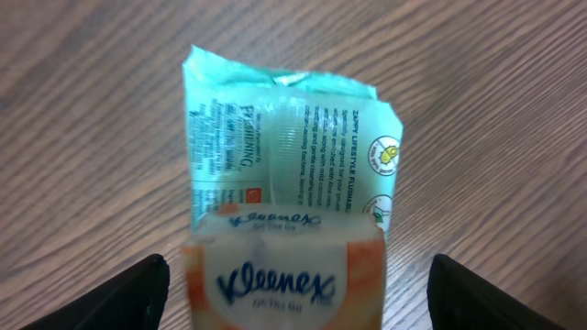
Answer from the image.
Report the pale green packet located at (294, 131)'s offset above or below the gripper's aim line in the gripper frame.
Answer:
up by 1.6 inches
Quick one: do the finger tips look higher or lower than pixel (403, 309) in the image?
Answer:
higher
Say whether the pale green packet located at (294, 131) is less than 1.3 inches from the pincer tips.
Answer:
no
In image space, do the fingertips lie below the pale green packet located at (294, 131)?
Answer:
yes
